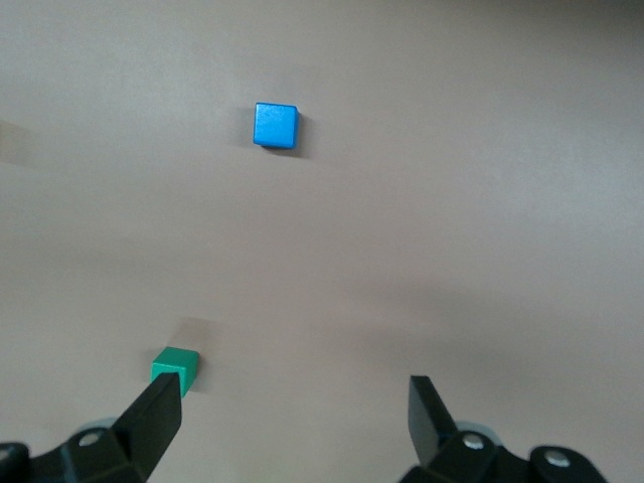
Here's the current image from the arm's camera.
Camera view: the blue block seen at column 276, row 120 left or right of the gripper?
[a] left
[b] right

a

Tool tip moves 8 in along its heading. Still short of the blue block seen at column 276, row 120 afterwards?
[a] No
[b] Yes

b

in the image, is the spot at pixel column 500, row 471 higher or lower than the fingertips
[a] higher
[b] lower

b

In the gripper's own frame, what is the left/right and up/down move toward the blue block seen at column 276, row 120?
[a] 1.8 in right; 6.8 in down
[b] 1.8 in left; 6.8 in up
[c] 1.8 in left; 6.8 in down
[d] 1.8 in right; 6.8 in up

b

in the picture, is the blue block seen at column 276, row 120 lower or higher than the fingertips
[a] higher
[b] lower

a

